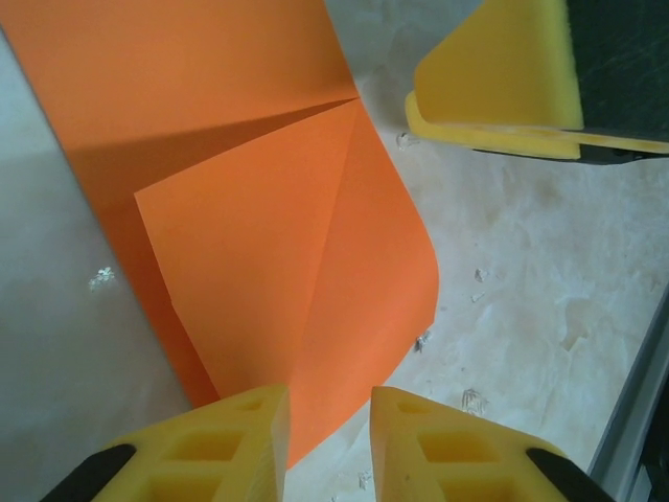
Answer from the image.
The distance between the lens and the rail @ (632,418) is 0.28 m.
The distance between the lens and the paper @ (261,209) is 0.12 m.
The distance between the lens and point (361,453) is 0.14 m.
